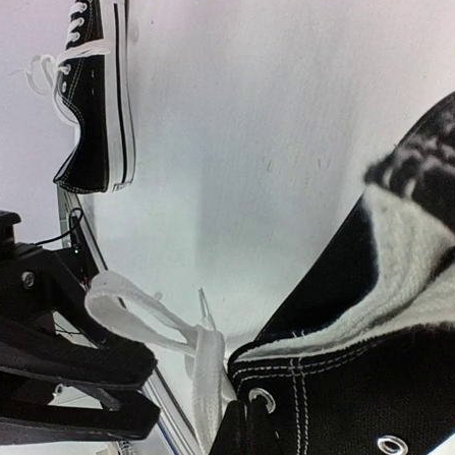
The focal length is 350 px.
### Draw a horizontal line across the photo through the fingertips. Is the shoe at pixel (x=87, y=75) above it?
Yes.

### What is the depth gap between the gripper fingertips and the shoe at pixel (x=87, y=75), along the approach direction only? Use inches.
Approximately 9.5 in.

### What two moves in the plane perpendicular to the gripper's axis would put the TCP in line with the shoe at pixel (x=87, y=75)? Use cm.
Go 14.4 cm to the left and 9.5 cm up.

